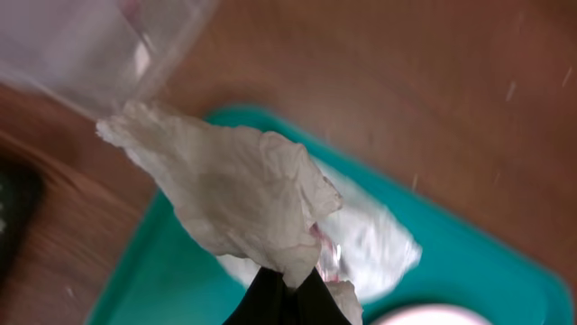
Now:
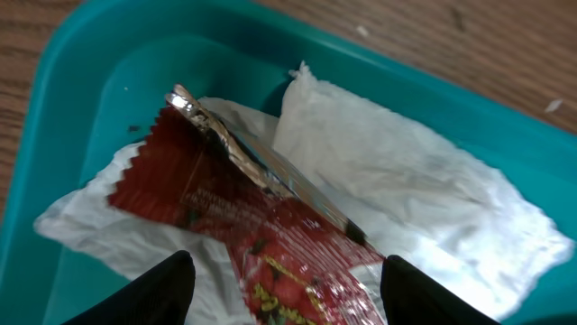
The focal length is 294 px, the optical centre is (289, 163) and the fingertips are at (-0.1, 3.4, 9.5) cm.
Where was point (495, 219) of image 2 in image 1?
[379, 229]
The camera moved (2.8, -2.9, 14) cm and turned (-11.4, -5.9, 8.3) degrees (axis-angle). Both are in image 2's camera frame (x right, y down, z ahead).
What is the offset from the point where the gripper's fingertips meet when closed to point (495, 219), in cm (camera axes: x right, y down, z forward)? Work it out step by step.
In image 1: (379, 229)
Lens distortion: small
Corrected for the turn = (379, 229) rotated by (11.4, 5.9, -8.3) degrees = (416, 155)
Shift in x = 416 - 495 = -79 px
Pixels from centre = 416 - 289 = 127 px
Depth = (focal length · move right - pixels from centre · move ahead) / shift = (294 · 2.8 - 127 · 14) / (-79) = (823.2 - 1778) / (-79) = -954.8 / (-79) = 12.1 cm
Right of the camera = (x - centre x) · depth / focal length = (495 - 289) · 12.1 / 294 = 8.5 cm
Down from the camera = (y - centre y) · depth / focal length = (219 - 163) · 12.1 / 294 = 2.3 cm
Offset = (right, down, depth) - fingertips = (8.5, 2.3, 12.1) - (-0.1, 3.4, 9.5) = (8.6, -1.1, 2.6) cm
Between the fingers? no
